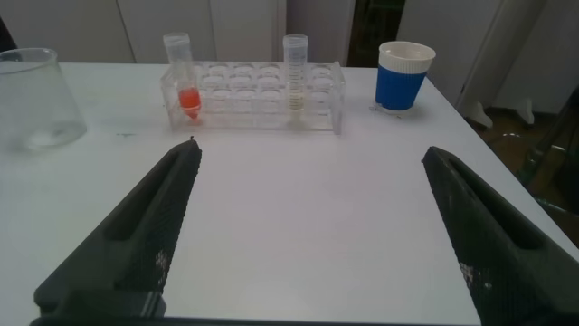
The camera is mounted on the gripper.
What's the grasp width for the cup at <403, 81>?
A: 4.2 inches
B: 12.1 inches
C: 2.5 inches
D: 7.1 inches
C
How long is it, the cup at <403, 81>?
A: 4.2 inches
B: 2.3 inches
A
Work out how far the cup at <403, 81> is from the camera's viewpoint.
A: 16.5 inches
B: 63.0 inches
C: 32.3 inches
A
